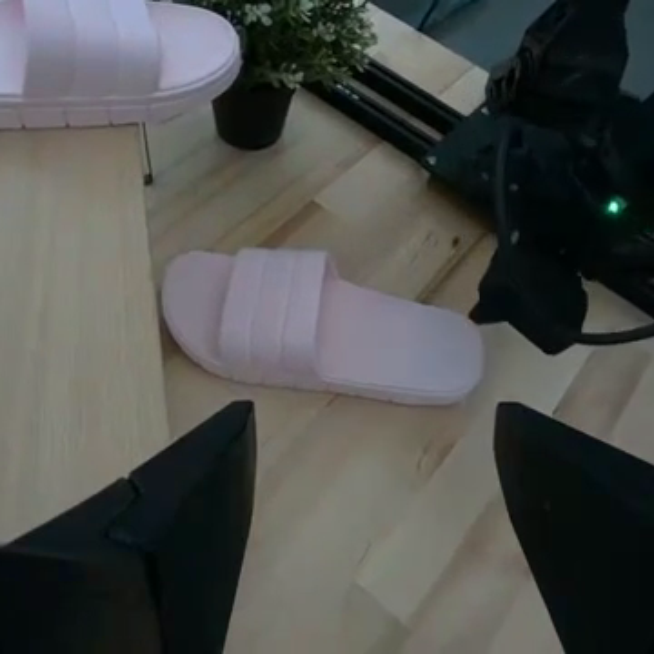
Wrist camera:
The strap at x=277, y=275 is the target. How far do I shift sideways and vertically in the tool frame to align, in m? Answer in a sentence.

The gripper should go 0.046 m left and 0.053 m down.

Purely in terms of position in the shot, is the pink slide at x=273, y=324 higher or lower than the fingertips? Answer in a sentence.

In the shot, the pink slide at x=273, y=324 appears higher than the fingertips.

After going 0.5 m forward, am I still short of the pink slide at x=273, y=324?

No.

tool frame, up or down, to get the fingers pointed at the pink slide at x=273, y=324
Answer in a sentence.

It's down.

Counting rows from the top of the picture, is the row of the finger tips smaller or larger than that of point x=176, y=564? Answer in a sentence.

The row number is smaller for the finger tips.

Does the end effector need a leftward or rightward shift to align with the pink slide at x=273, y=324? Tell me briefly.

Left, no doubt.

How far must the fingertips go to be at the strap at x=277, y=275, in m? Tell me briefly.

approx 0.334 m

